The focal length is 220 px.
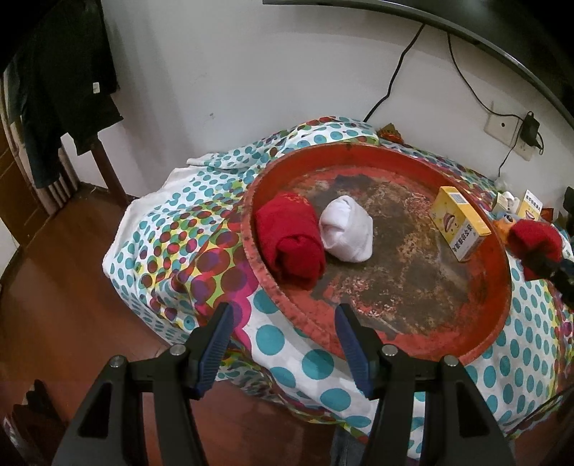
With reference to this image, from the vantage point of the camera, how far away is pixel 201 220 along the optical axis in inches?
15.09

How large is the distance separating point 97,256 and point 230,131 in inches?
46.68

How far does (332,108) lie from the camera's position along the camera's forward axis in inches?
17.29

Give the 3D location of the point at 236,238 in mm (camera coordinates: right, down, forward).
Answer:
(-50, -10, 229)

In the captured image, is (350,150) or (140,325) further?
(140,325)

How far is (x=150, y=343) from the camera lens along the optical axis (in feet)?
2.42

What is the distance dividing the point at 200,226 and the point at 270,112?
365 mm

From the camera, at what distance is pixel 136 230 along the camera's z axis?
407 mm

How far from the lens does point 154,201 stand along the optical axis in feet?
1.61

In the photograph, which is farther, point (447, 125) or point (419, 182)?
point (447, 125)

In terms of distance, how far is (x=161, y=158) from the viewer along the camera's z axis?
0.80 meters

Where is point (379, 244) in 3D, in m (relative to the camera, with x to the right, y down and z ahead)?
(0.105, -0.003, 0.224)

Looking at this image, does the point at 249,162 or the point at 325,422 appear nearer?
the point at 325,422

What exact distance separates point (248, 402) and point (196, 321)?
1.752 feet

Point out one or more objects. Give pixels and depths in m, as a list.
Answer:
- yellow box [459,224]: 0.198 m
- white roll [346,229]: 0.186 m

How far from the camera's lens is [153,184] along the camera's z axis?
3.139 ft

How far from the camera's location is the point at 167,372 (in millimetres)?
60

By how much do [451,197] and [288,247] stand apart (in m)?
0.21
